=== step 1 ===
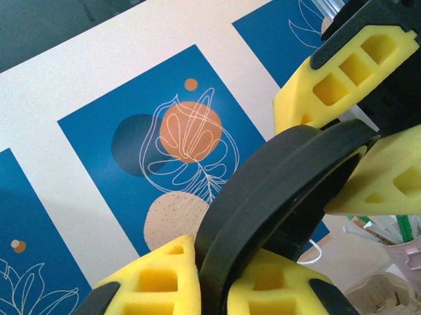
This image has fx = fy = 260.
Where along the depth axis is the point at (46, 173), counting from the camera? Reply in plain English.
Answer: 61.4 cm or so.
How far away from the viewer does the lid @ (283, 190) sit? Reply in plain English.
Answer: Around 5.8 cm.
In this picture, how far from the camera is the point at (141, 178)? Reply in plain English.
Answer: Roughly 63.1 cm.
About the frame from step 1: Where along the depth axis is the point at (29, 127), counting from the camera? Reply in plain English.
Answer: 63.3 cm, roughly.
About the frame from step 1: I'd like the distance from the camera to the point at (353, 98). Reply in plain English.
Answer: The point at (353, 98) sits about 10.0 cm away.
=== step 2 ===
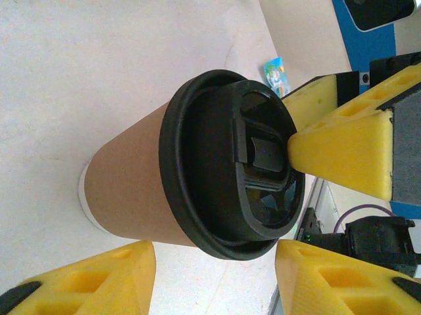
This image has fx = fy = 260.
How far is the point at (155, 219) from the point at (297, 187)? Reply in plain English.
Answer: roughly 6.6 cm
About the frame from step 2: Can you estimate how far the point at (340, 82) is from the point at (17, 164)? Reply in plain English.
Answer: Roughly 19.1 cm in a straight line.
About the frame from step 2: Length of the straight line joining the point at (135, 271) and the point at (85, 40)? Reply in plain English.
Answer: They're about 17.3 cm apart.
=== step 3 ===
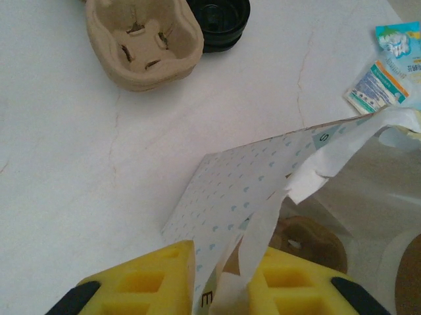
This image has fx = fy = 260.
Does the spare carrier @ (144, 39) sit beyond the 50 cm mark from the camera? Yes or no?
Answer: no
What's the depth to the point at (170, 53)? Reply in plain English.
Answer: 30.4 cm or so.
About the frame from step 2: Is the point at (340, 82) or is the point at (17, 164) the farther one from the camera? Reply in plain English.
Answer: I think the point at (340, 82).
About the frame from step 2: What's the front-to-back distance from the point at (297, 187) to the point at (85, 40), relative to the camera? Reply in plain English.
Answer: About 6.2 cm further away.
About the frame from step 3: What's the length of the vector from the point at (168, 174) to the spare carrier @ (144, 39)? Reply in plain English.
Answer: Straight line: 16.0 cm.
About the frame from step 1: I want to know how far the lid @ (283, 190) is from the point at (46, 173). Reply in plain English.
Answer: 69.1 cm or so.
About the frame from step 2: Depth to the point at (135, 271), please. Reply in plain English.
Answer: I'd say 7.3 cm.
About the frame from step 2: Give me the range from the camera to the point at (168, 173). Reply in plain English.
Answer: Roughly 8.3 cm from the viewpoint.
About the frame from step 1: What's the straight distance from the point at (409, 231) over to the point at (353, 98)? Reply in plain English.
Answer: Somewhere around 47.3 cm.
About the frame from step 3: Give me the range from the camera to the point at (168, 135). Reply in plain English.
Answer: Depth: 32.2 cm.
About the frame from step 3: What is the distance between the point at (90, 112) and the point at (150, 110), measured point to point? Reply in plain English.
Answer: Just about 6.9 cm.
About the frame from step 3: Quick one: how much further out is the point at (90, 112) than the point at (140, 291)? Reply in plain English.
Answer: by 23.0 cm
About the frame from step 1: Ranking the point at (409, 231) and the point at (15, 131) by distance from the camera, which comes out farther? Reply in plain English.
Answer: My answer is the point at (15, 131).
